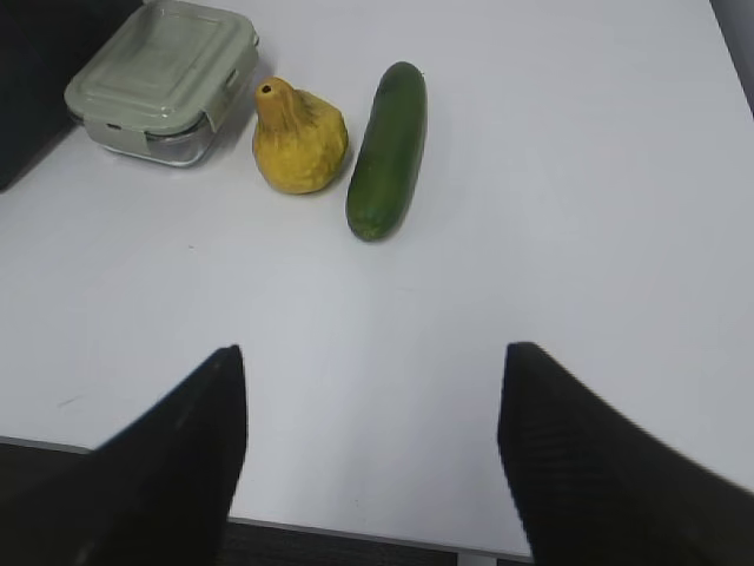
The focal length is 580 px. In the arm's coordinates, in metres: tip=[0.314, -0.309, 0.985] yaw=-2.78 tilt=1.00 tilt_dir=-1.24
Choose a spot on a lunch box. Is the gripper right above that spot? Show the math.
Lunch box: pixel (164, 81)
Where the gripper would land: (347, 535)
Offset right in the image ≈ -0.131 m
Offset up in the image ≈ 0.284 m
Image right, in the arm's axes = (cos(yaw), sin(yaw)) = (cos(-2.78), sin(-2.78)) = (-0.935, -0.354)
Image up, in the arm's axes = (-sin(yaw), cos(yaw)) = (0.354, -0.935)
Move = offset right × image right + offset up × image up = -0.131 × (-0.935, -0.354) + 0.284 × (0.354, -0.935) = (0.223, -0.219) m
Goal = tip + move = (0.314, -0.309) + (0.223, -0.219) = (0.537, -0.528) m
Length of the move = √(0.223² + (-0.219)²) = 0.313 m
Lined up (within 0.02 m)? 0.313 ≥ 0.02, so no
